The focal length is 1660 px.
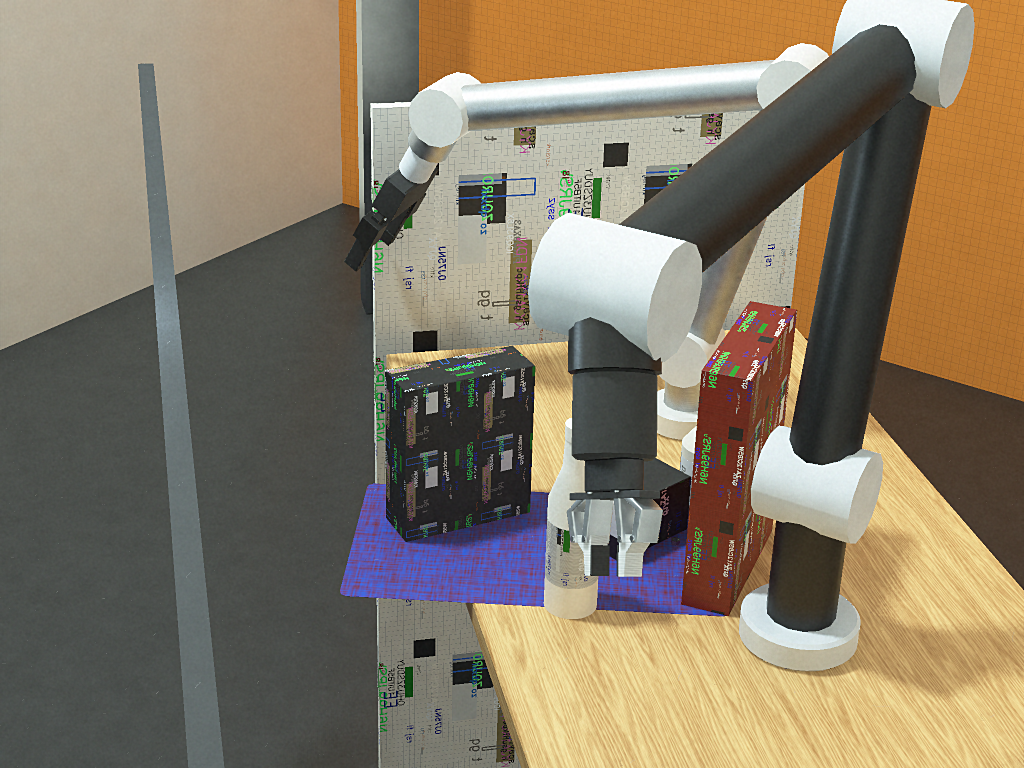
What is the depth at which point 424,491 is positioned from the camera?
6.438ft

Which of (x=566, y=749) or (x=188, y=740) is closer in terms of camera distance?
(x=188, y=740)

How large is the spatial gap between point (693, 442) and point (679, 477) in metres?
0.051

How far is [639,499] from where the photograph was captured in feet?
4.235

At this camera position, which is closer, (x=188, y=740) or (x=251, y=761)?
(x=188, y=740)

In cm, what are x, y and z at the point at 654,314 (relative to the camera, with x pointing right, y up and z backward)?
(11.0, 5.4, -128.9)

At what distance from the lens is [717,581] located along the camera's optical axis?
6.066 ft

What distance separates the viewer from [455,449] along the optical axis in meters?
1.957

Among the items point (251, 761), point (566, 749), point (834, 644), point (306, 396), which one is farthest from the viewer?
point (306, 396)

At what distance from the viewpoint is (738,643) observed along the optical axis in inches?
71.58

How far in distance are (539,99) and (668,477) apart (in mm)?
500

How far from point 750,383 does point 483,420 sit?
36.4 centimetres

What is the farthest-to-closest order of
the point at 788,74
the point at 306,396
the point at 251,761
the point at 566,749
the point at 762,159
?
the point at 306,396
the point at 251,761
the point at 788,74
the point at 566,749
the point at 762,159

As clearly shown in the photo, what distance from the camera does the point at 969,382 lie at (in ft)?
14.112

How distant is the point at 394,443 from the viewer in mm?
1953

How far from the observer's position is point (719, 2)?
432.1 centimetres

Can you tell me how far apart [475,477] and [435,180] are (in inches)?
22.20

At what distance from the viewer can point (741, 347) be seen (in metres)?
1.798

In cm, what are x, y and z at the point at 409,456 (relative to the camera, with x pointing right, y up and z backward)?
(-11.9, -8.4, -193.1)

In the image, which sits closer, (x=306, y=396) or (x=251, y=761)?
(x=251, y=761)

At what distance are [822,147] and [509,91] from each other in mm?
704

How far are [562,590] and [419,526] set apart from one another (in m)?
0.228

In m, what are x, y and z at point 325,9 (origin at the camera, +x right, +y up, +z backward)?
(-0.563, 1.131, -5.024)
